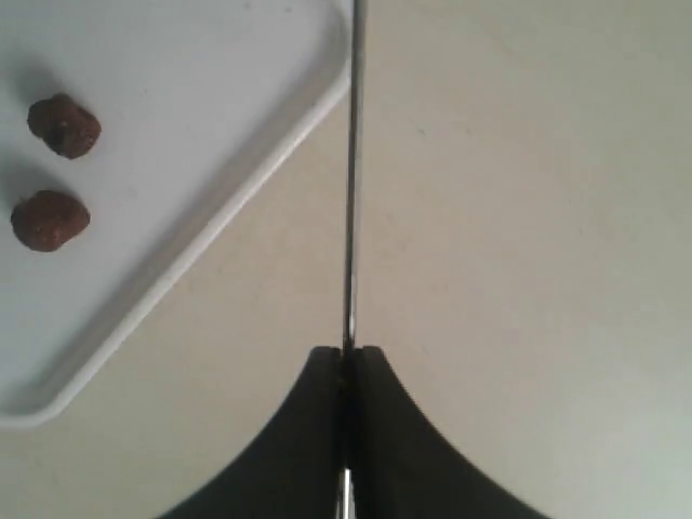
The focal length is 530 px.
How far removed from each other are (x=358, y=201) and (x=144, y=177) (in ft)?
0.32

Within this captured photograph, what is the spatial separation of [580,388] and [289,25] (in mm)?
221

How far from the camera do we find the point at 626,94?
24.0cm

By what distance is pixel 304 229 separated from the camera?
0.819ft

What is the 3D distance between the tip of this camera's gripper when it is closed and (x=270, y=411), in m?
0.16

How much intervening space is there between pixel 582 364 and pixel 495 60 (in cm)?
15.3

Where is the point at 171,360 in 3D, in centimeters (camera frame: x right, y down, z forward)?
(-8.5, 5.9, 26.3)

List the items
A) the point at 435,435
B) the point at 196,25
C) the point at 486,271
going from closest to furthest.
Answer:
the point at 435,435
the point at 196,25
the point at 486,271

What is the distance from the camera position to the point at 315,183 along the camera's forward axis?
0.24m

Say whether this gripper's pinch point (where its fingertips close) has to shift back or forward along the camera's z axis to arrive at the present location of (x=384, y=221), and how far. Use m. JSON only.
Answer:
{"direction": "forward", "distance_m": 0.129}

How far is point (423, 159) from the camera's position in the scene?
244 mm

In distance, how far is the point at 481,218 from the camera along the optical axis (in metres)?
0.25

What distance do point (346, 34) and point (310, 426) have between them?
7.45 inches

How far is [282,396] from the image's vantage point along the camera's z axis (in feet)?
0.88

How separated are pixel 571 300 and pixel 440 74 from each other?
0.12 m

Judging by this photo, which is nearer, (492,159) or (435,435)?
(435,435)

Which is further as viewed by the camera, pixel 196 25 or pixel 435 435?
pixel 196 25

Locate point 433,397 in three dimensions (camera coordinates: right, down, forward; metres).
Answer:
(0.044, 0.079, 0.268)

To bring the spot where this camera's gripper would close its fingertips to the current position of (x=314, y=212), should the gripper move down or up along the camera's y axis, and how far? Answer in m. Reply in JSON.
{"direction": "up", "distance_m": 0.045}

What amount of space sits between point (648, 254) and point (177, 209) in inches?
8.71

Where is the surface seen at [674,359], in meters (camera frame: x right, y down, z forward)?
(0.162, 0.059, 0.265)

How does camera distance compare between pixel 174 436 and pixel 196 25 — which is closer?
pixel 196 25

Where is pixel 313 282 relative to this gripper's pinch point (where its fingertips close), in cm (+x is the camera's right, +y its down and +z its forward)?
(-1.5, -1.1, 13.5)

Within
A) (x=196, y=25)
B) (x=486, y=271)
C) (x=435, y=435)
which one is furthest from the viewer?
(x=486, y=271)

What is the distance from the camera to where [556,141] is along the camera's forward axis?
24.3 cm

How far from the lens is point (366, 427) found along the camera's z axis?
0.280 ft

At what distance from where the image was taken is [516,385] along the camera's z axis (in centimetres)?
26.7
